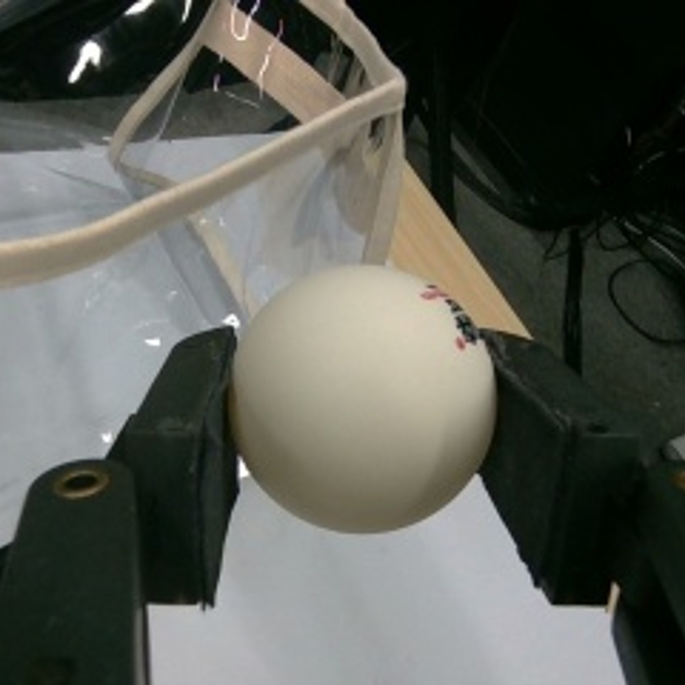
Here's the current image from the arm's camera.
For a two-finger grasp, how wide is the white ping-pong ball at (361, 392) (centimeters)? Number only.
3.6

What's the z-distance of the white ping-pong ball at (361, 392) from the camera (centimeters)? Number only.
8.0

